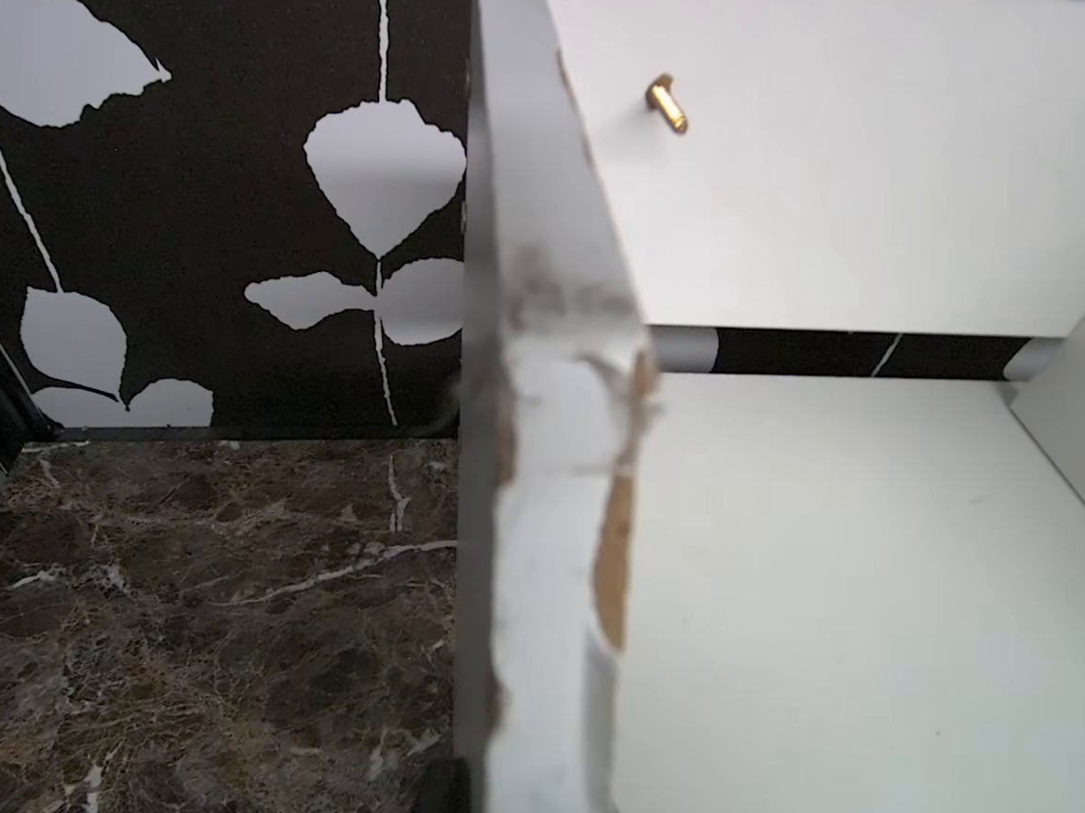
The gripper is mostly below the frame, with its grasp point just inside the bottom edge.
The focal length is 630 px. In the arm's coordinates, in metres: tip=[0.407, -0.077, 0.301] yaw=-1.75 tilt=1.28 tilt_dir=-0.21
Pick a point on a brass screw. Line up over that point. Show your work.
Brass screw: at (658, 96)
Going straight down, the gripper lands at: (517, 785)
Gap right in the image ≈ 0.025 m
Gap up in the image ≈ 0.111 m
Image right, in the arm's axes = (cos(yaw), sin(yaw)) = (cos(-1.75), sin(-1.75)) = (-0.178, -0.984)
Image up, in the arm's axes = (-sin(yaw), cos(yaw)) = (0.984, -0.178)
Move = gap right × image right + gap up × image up = 0.025 × (-0.178, -0.984) + 0.111 × (0.984, -0.178) = (0.105, -0.044) m
Target = tip + move = (0.407, -0.077) + (0.105, -0.044) = (0.512, -0.121) m
Distance to move = √(0.105² + (-0.044)²) = 0.114 m
Lined up to begin with (within 0.02 m)? 0.114 ≥ 0.02, so no
